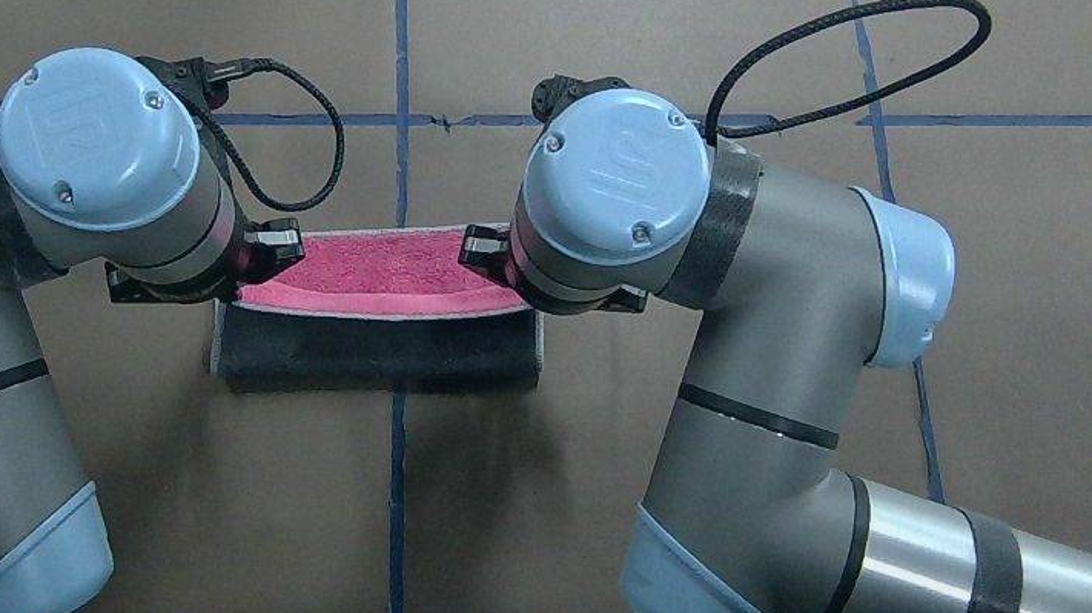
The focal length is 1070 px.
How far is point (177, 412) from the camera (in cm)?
81.0
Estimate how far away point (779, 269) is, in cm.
47.7
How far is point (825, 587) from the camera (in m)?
0.470
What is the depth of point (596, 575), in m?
0.769
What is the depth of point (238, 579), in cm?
76.6
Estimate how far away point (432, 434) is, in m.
0.800
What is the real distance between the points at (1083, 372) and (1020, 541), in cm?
41.9
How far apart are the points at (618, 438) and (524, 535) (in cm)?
10.0
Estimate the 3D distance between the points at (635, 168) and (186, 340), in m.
0.471
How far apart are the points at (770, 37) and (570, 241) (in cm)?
53.8
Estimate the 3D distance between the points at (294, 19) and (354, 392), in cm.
33.4
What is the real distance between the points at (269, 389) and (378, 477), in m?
0.107
